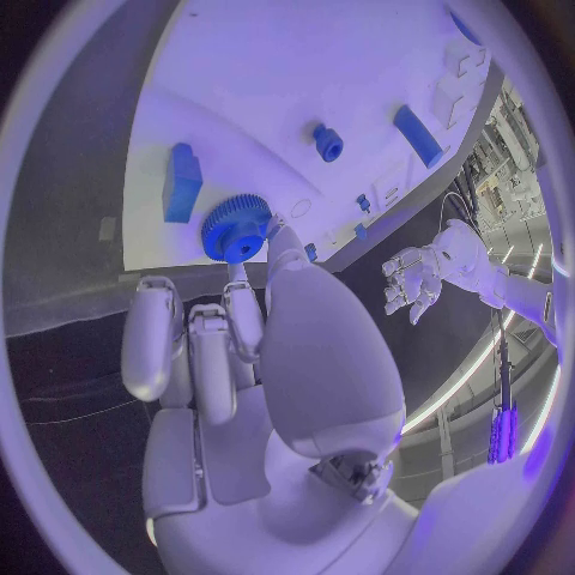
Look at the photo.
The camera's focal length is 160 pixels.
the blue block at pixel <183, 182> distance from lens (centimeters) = 5.0
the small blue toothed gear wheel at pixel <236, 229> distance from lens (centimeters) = 10.9
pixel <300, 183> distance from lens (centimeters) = 12.3
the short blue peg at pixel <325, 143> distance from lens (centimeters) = 6.6
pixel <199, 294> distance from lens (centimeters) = 20.9
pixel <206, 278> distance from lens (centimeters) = 18.9
